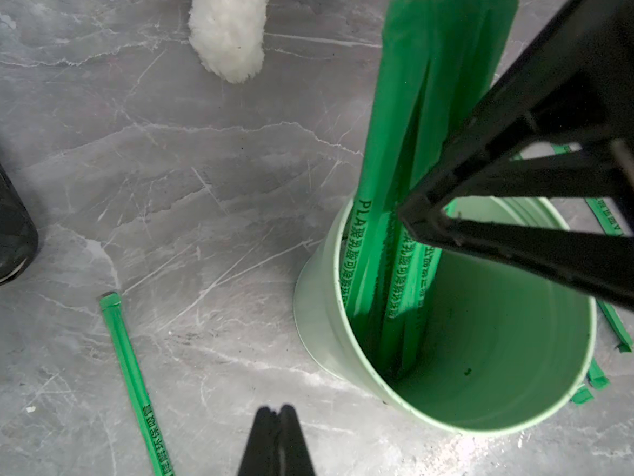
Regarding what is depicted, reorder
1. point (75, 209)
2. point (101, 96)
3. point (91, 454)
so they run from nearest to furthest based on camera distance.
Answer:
point (91, 454)
point (75, 209)
point (101, 96)

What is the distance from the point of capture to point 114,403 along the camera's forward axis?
25.2 cm

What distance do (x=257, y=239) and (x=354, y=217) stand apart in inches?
6.37

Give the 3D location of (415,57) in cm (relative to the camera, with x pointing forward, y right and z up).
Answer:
(10.9, 2.9, 5.1)

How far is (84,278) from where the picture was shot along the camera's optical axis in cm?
26.7

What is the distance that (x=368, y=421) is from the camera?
0.905 ft

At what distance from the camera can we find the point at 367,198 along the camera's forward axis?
0.142m

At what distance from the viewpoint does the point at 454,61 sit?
116 mm

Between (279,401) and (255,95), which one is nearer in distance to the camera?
(279,401)

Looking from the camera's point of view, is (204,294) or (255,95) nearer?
(204,294)

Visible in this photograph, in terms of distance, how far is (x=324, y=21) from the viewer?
0.354 metres

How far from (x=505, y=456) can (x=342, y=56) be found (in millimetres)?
336

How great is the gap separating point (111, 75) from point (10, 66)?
0.090 meters

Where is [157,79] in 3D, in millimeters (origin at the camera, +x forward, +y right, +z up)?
(313, -148, 136)

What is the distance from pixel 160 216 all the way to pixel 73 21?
0.207 m

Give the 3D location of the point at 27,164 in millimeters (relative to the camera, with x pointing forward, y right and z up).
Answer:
(279, -243, 57)

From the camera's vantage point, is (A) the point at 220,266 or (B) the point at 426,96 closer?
(B) the point at 426,96

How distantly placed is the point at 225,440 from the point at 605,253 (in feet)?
0.823

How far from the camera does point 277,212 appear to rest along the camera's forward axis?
0.990 ft

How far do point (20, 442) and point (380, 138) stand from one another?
0.985ft

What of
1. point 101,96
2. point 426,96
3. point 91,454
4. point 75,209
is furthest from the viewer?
point 101,96

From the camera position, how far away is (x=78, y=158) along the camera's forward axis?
287 mm

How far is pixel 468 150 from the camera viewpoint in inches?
3.60
